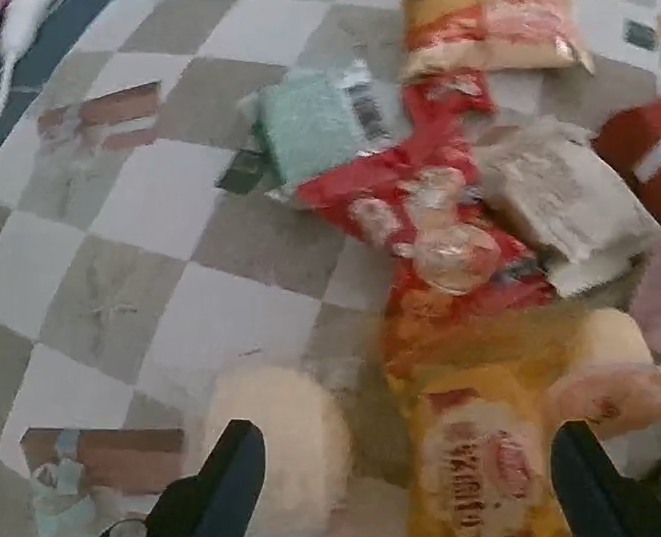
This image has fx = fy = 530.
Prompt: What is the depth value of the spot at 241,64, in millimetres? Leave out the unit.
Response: 286

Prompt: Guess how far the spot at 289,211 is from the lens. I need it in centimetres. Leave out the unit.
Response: 23.7

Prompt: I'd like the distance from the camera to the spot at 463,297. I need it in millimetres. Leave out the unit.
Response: 185

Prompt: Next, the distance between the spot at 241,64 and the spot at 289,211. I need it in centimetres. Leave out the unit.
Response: 10.9

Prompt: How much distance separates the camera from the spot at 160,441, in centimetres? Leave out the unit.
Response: 20.1

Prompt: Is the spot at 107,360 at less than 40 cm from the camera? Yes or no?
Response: yes

